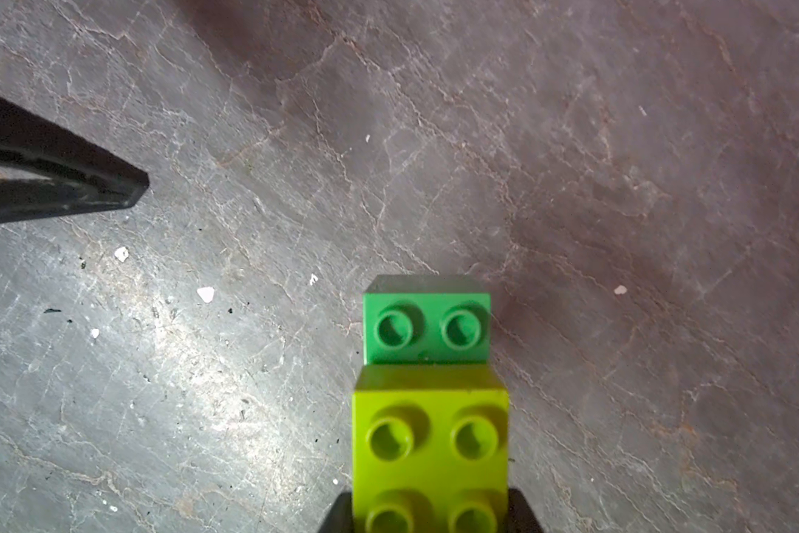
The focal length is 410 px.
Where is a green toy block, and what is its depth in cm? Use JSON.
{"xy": [429, 413], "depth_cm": 8.0}
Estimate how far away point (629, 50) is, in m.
0.236
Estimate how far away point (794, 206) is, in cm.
25.2
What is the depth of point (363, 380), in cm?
8.6
